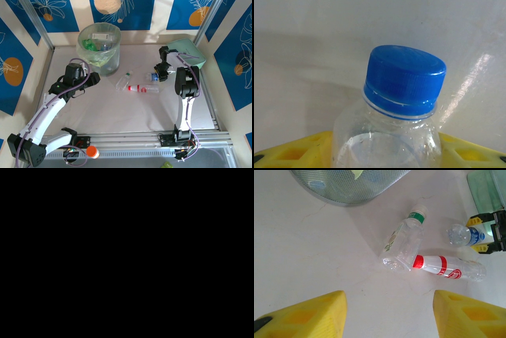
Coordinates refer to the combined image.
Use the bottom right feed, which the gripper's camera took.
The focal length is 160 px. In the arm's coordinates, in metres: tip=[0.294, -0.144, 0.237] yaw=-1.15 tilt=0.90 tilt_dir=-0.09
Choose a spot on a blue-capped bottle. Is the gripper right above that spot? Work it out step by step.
Blue-capped bottle: pixel (459, 235)
Where the gripper would land: (321, 292)
Error right in the image ~ 0.320 m
Error up in the image ~ 0.137 m
Image right, in the arm's axes = (cos(yaw), sin(yaw)) = (cos(-1.15), sin(-1.15)) = (0.408, -0.913)
Image up, in the arm's axes = (-sin(yaw), cos(yaw)) = (0.913, 0.408)
Move = error right * image right + error up * image up = 0.320 * (0.408, -0.913) + 0.137 * (0.913, 0.408) = (0.256, -0.236) m
Goal = tip + move = (0.294, -0.144) + (0.256, -0.236) = (0.550, -0.380) m
Distance to move = sqrt(0.256**2 + (-0.236)**2) = 0.348 m
Lined up (within 0.02 m)? 0.348 >= 0.02, so no
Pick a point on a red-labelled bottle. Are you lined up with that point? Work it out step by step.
Red-labelled bottle: pixel (446, 267)
Where the gripper would land: (321, 292)
Error right in the image ~ 0.259 m
Error up in the image ~ 0.051 m
Image right, in the arm's axes = (cos(yaw), sin(yaw)) = (cos(-1.15), sin(-1.15)) = (0.408, -0.913)
Image up, in the arm's axes = (-sin(yaw), cos(yaw)) = (0.913, 0.408)
Move = error right * image right + error up * image up = 0.259 * (0.408, -0.913) + 0.051 * (0.913, 0.408) = (0.152, -0.216) m
Goal = tip + move = (0.294, -0.144) + (0.152, -0.216) = (0.446, -0.360) m
Distance to move = sqrt(0.152**2 + (-0.216)**2) = 0.264 m
Lined up (within 0.02 m)? 0.264 >= 0.02, so no
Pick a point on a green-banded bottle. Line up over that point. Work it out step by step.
Green-banded bottle: pixel (404, 242)
Where the gripper would land: (321, 292)
Error right in the image ~ 0.140 m
Error up in the image ~ 0.093 m
Image right, in the arm's axes = (cos(yaw), sin(yaw)) = (cos(-1.15), sin(-1.15)) = (0.408, -0.913)
Image up, in the arm's axes = (-sin(yaw), cos(yaw)) = (0.913, 0.408)
Move = error right * image right + error up * image up = 0.140 * (0.408, -0.913) + 0.093 * (0.913, 0.408) = (0.142, -0.090) m
Goal = tip + move = (0.294, -0.144) + (0.142, -0.090) = (0.436, -0.234) m
Distance to move = sqrt(0.142**2 + (-0.090)**2) = 0.168 m
Lined up already (within 0.02 m)? 0.168 >= 0.02, so no
